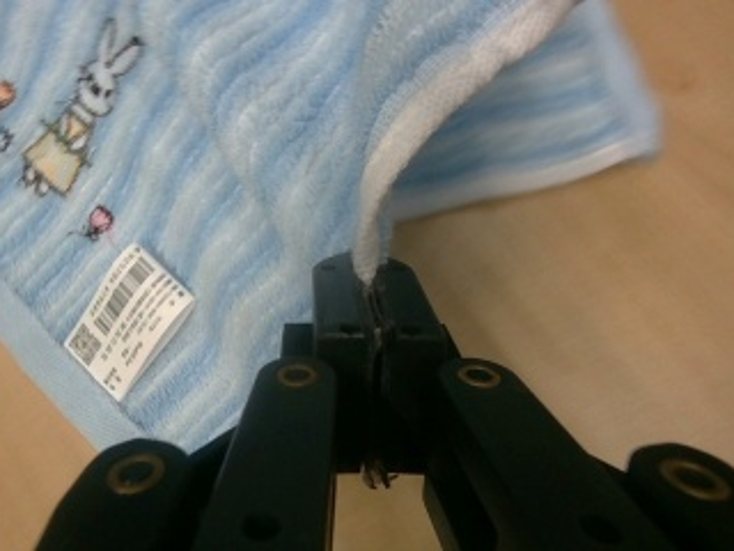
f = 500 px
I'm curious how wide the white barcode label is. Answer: 3.9 centimetres
